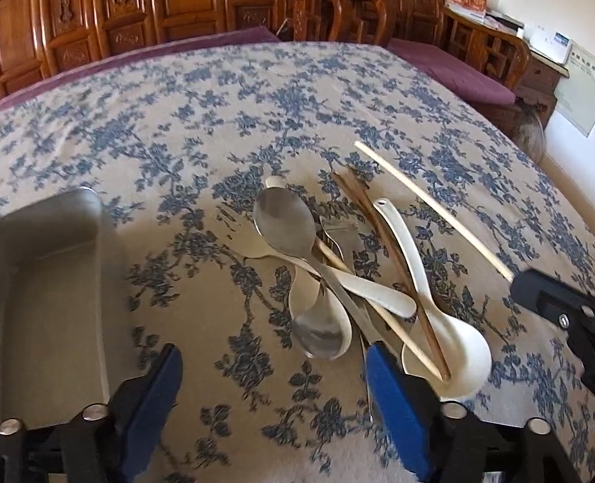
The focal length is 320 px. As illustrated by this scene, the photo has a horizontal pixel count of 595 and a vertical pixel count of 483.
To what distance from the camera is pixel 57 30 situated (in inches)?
29.22

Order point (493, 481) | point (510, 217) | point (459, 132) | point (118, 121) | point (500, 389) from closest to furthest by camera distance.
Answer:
point (493, 481) → point (500, 389) → point (510, 217) → point (118, 121) → point (459, 132)

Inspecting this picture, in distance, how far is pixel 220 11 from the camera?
954 mm

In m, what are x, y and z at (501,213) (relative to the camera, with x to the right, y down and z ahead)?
(0.212, -0.032, 0.283)

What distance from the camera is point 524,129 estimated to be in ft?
4.212

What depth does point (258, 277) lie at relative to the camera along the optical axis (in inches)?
8.30

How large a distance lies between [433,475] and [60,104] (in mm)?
608

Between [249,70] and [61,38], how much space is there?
0.990 metres

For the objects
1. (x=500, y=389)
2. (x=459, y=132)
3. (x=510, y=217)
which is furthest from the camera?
(x=459, y=132)

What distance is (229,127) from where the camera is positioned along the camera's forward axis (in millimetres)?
326

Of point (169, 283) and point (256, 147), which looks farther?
point (256, 147)

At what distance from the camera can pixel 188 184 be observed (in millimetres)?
267

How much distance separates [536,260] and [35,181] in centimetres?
52.9

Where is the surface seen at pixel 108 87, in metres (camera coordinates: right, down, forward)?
(-0.307, -0.266, 0.422)

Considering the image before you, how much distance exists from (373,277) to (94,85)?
21.70 inches

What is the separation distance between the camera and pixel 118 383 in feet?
0.387

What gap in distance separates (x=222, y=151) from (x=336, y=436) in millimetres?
263

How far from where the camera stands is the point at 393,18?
65.7 centimetres

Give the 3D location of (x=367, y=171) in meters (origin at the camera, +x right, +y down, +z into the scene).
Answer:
(0.067, -0.068, 0.299)

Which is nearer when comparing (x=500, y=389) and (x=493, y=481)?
(x=493, y=481)

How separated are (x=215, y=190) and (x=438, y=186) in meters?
0.212

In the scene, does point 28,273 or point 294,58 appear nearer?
point 28,273

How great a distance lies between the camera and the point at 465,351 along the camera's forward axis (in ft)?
0.551
